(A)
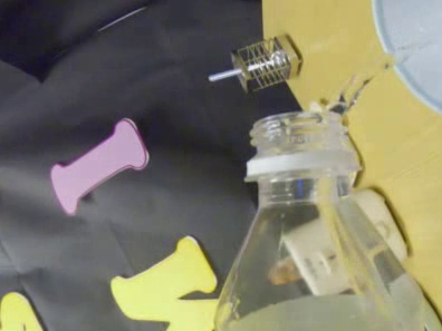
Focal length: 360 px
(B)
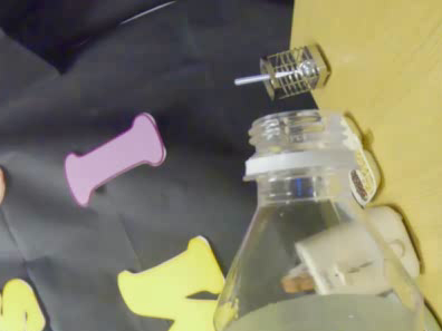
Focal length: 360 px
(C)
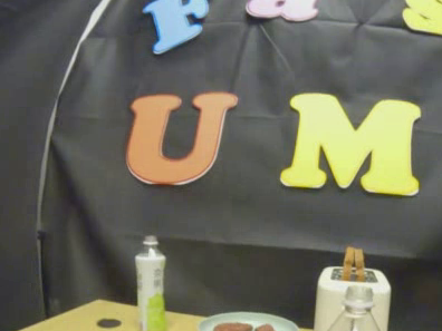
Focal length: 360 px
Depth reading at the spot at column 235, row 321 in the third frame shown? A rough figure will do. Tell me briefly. 27 in, roughly.
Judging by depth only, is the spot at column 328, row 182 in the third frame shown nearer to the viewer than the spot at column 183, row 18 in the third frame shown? Yes
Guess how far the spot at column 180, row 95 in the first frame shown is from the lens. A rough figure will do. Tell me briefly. Roughly 34 in.
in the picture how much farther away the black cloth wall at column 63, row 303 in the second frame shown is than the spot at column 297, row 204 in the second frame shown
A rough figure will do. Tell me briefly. Depth difference is 31 in.
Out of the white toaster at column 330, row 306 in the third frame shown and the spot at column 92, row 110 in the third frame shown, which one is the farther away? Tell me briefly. The spot at column 92, row 110 in the third frame shown, I'd say.
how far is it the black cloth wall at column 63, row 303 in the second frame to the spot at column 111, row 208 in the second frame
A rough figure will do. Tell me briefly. Somewhere around 13 in.
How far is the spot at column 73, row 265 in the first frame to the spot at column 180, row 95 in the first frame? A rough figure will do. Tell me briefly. 22 in
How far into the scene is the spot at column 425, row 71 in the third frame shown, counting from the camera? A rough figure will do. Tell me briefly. Around 33 in.
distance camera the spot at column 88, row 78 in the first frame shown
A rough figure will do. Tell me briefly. About 38 in from the camera.
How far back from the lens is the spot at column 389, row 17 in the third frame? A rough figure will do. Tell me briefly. About 35 in.
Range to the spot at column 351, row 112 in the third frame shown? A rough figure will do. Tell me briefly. It's 34 in away.
